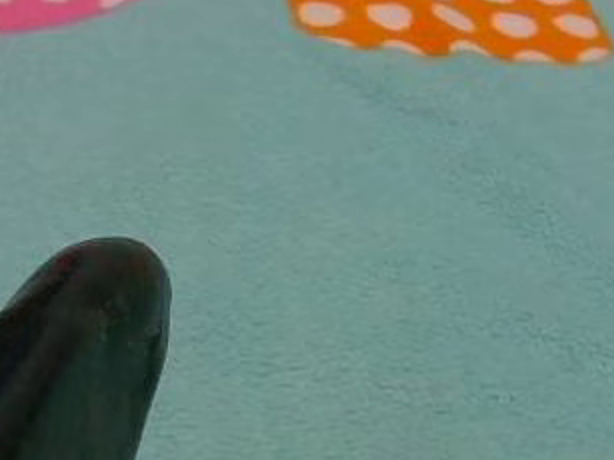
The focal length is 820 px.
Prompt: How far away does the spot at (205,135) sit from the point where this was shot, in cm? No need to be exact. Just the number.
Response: 27

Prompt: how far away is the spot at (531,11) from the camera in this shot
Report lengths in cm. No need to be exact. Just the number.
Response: 35

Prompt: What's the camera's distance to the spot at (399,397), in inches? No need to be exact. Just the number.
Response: 8

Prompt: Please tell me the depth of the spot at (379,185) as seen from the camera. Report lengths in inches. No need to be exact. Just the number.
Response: 10

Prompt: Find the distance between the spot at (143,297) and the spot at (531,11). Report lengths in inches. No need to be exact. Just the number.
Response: 12

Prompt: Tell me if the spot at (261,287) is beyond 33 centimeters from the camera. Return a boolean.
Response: False

